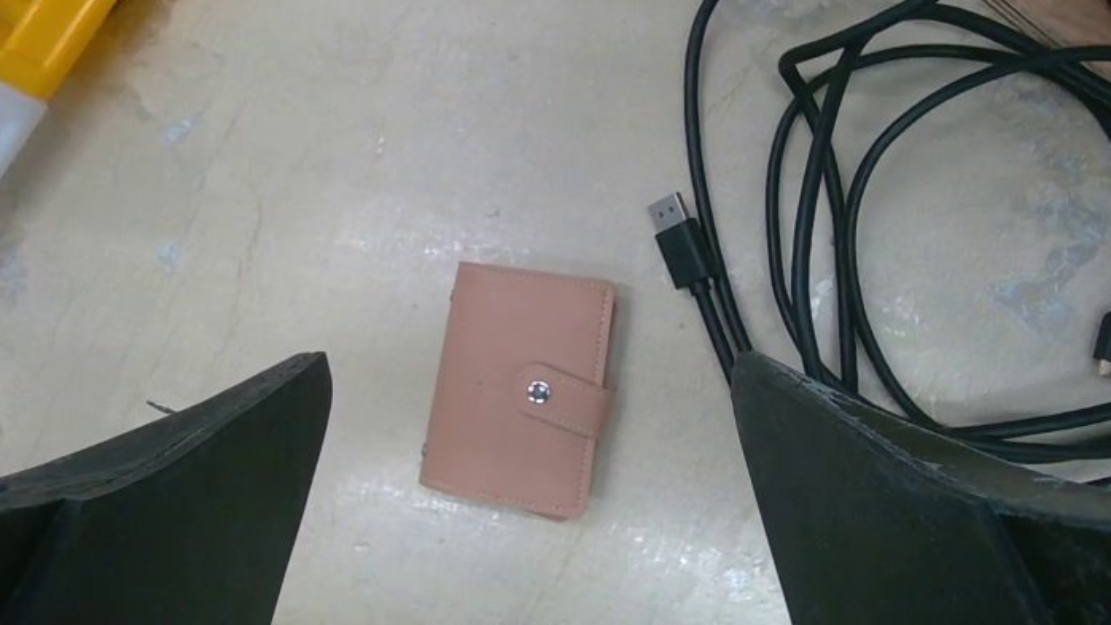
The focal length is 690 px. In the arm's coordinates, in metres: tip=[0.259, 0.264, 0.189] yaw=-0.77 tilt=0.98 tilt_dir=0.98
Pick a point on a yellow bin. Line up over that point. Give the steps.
Yellow bin: pixel (15, 35)
Going straight down, the gripper lands at: (630, 363)
Offset right in the picture ≈ -0.304 m
Offset up in the picture ≈ 0.167 m
Picture right, in the arm's axes = (cos(yaw), sin(yaw)) = (cos(-0.77), sin(-0.77)) = (0.718, -0.696)
Picture up, in the arm's axes = (-sin(yaw), cos(yaw)) = (0.696, 0.718)
Move = offset right × picture right + offset up × picture up = -0.304 × (0.718, -0.696) + 0.167 × (0.696, 0.718) = (-0.102, 0.331) m
New position = tip + move = (0.259, 0.264) + (-0.102, 0.331) = (0.157, 0.595) m
Length of the move = √((-0.102)² + 0.331²) = 0.346 m
Lined up to begin with (within 0.02 m)? 0.346 ≥ 0.02, so no
